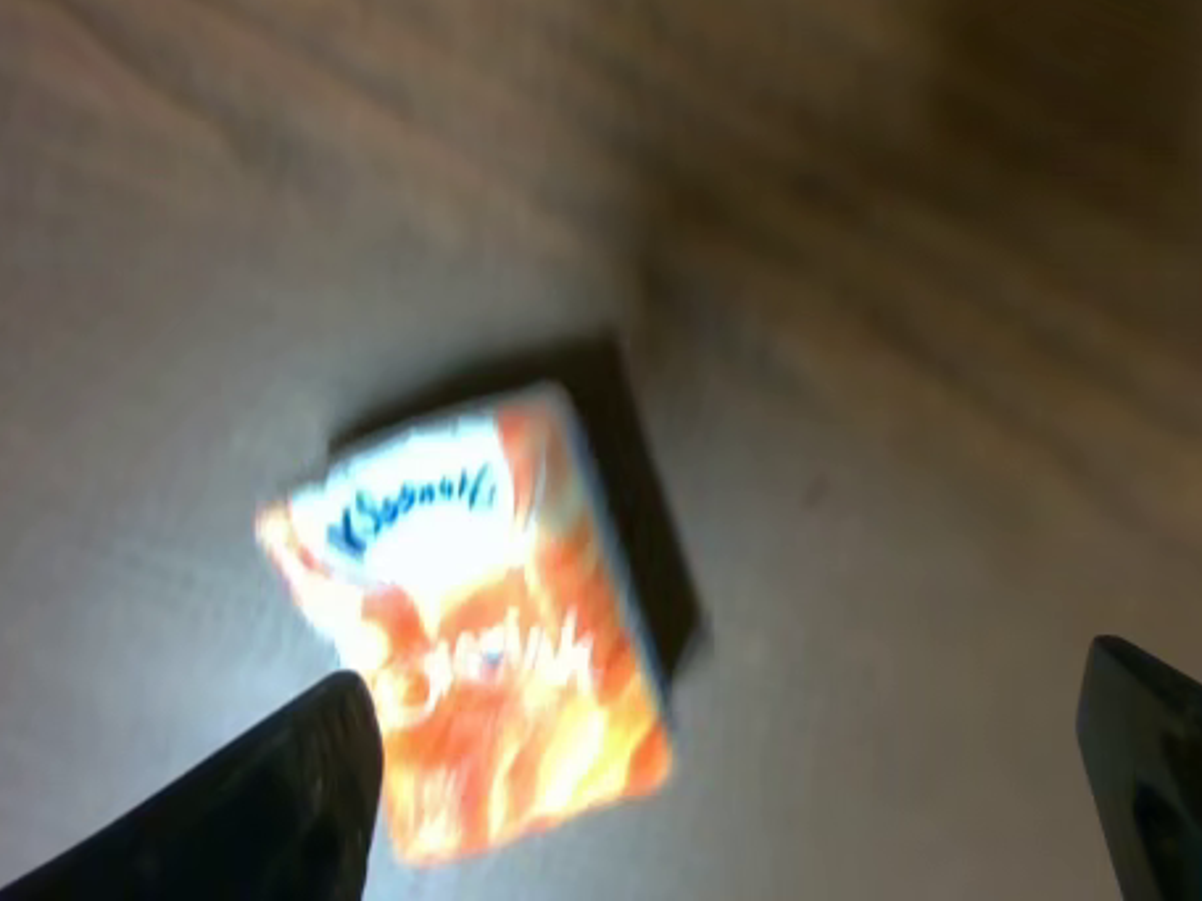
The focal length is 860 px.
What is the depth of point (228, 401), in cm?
16.3
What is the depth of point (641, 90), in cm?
16.1
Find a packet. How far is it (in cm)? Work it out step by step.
Pixel: (441, 549)
Edge pixels: (400, 430), (539, 828)
Size in pixels = √((539 − 400)² + (828 − 430)²) = 422 px
Actual size ≈ 7.4 cm
Depth = focal length × actual size ÷ size in pixels = 860 × 7.4 ÷ 422 = 15.1 cm
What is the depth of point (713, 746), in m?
0.18
